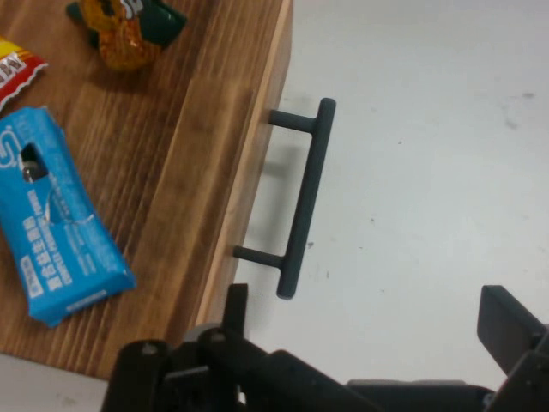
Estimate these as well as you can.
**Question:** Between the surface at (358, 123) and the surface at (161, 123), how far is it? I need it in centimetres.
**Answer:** 23 cm.

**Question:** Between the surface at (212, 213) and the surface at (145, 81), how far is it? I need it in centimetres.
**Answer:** 12 cm.

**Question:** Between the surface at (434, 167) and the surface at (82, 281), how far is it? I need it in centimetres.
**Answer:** 35 cm.

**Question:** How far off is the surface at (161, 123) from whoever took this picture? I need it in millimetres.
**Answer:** 379 mm.

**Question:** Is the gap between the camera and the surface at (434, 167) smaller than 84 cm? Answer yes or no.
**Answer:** Yes.

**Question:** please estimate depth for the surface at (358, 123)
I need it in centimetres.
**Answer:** 53 cm.

